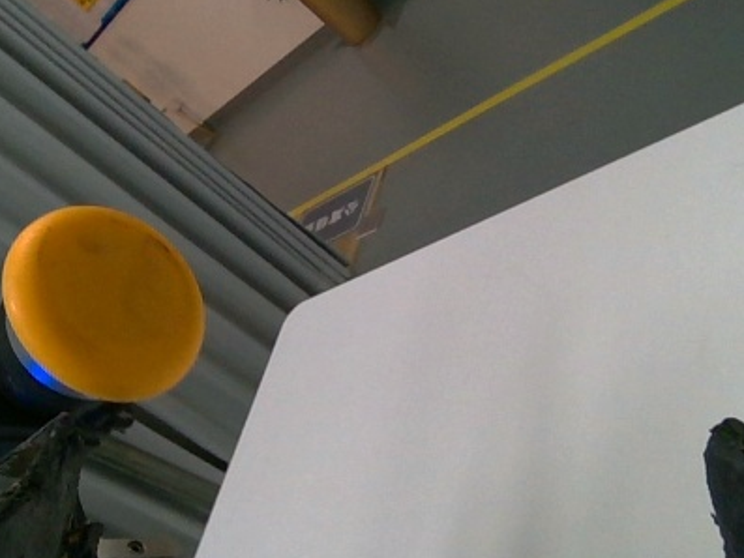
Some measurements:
In this picture, the yellow button at <102, 304> is left of the gripper or right?
(A) left
(B) right
(A) left
Along the approach direction, how far is the yellow button at <102, 304> past the fingertips?
(A) 2 cm
(B) 8 cm
(C) 17 cm
(D) 4 cm
(D) 4 cm
